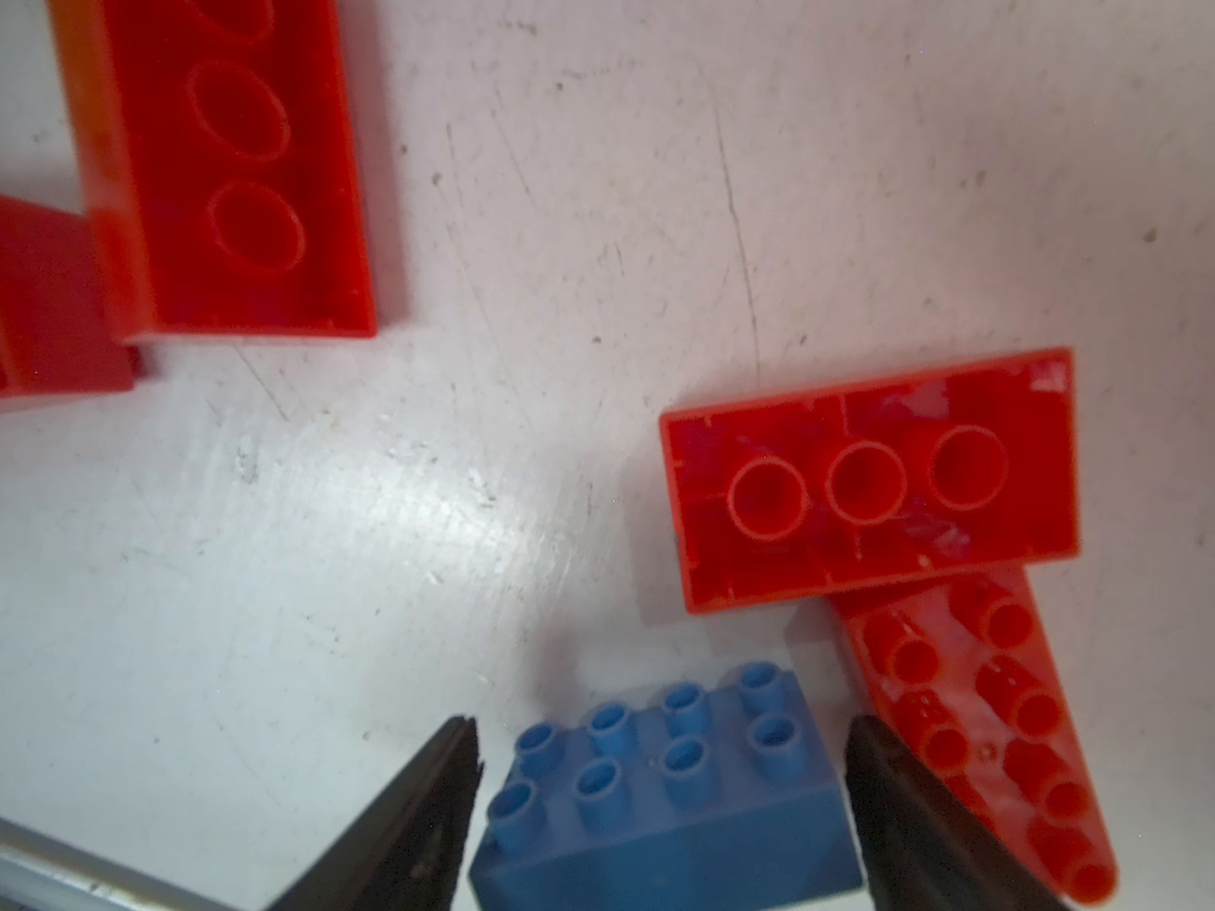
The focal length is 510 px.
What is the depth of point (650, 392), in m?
0.104
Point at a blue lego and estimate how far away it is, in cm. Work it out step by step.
Pixel: (667, 813)
Endpoints: (474, 859), (832, 769)
Span in pixels = √((832 − 474)² + (859 − 769)²) = 369 px
Real span ≈ 6.2 cm
Distance from the camera = focal length × real span ÷ span in pixels = 510 × 6.2 ÷ 369 = 8.6 cm
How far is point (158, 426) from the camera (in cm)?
10.7
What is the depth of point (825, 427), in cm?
8.4
